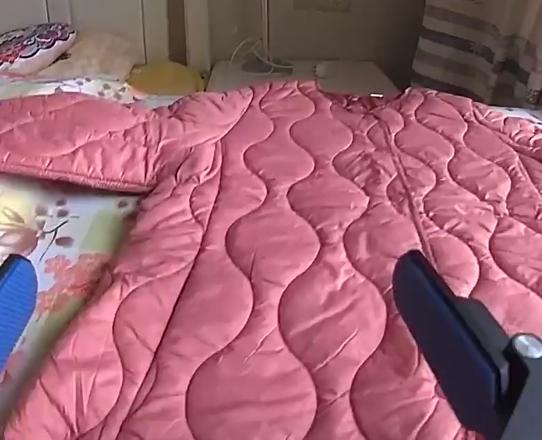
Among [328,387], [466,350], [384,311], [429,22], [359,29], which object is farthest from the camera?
[359,29]

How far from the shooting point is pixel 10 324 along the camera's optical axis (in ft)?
0.294

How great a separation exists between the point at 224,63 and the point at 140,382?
114.7 cm

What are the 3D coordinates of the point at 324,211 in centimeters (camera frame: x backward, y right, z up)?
(-39.4, 4.8, 0.7)

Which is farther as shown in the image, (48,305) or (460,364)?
(48,305)

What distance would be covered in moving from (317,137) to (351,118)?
0.076m

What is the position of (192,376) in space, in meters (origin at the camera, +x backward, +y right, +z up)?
(-0.255, -0.045, -0.099)

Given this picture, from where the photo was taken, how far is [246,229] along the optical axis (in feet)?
1.209

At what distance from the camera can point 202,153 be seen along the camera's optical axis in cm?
44.5

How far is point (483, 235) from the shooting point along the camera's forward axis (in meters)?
0.370

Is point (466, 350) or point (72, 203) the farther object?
point (72, 203)

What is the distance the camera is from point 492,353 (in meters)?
0.075

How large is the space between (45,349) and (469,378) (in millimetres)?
298

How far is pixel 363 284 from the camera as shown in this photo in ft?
1.064

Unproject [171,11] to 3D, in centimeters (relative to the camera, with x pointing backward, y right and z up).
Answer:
(-115.5, -29.1, 61.6)

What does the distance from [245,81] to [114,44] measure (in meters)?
0.407

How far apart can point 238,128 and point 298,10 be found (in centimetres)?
86.0

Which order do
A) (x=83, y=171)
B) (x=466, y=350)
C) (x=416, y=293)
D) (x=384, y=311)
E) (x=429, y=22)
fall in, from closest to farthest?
(x=466, y=350) < (x=416, y=293) < (x=384, y=311) < (x=83, y=171) < (x=429, y=22)

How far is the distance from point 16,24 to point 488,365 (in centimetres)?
150.4

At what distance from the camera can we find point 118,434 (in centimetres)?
21.5

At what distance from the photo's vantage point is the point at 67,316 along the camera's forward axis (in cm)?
31.1

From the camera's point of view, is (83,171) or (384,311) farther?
(83,171)

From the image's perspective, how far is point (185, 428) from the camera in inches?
8.84
